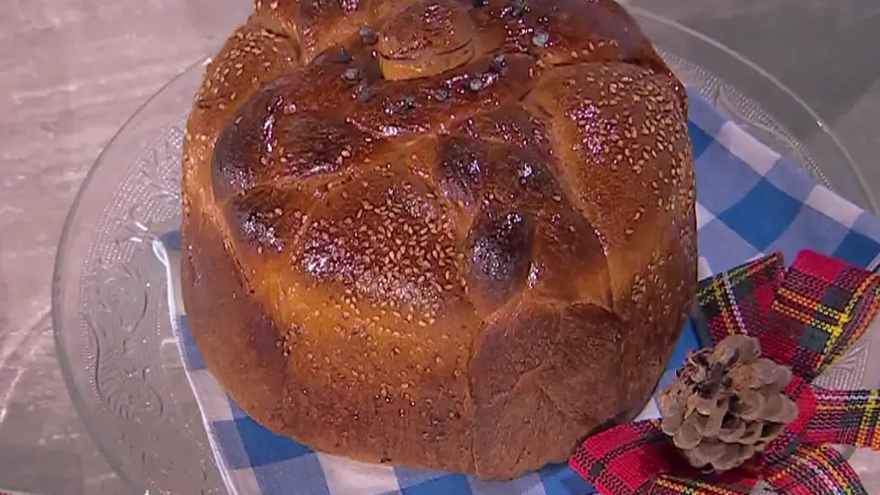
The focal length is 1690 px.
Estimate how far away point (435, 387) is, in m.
0.701
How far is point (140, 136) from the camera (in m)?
0.867
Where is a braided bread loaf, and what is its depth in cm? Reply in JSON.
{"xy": [437, 209], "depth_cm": 68.5}
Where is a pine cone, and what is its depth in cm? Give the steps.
Position in the image: (726, 403)
Edges: (677, 446), (775, 362)
Size in the image = √((775 − 677)² + (446 − 362)²) = 129 px
True size ≈ 5.0 cm
Distance from the camera = focal length × true size / size in the image = 1690 × 5.0 / 129 = 65.5 cm
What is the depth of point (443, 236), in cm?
68.2
